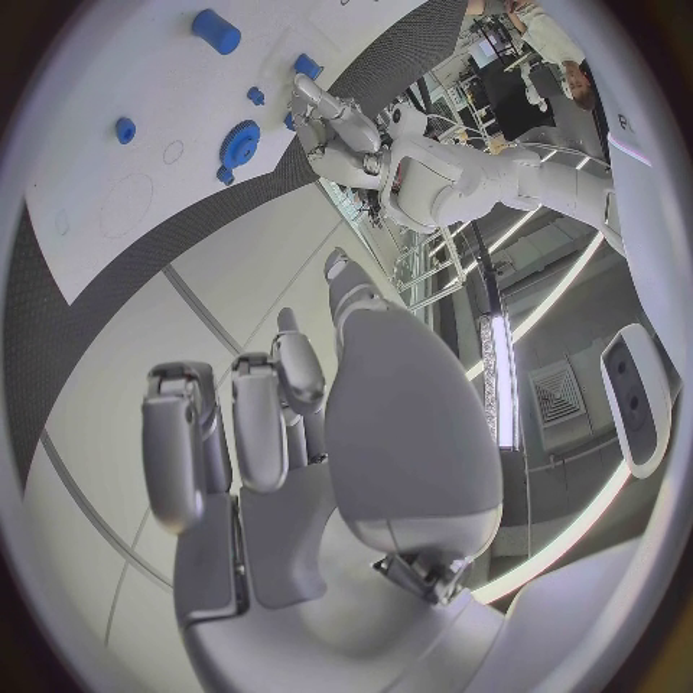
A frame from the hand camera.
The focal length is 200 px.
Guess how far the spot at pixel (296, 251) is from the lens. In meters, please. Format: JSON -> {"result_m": 1.249}
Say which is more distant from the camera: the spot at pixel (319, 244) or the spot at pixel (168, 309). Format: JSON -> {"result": "spot at pixel (319, 244)"}
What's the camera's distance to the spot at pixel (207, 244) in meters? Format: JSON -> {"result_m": 0.840}
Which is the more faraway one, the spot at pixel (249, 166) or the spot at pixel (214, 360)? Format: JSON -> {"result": "spot at pixel (214, 360)"}
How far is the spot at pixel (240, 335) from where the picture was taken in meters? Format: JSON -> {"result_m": 1.048}
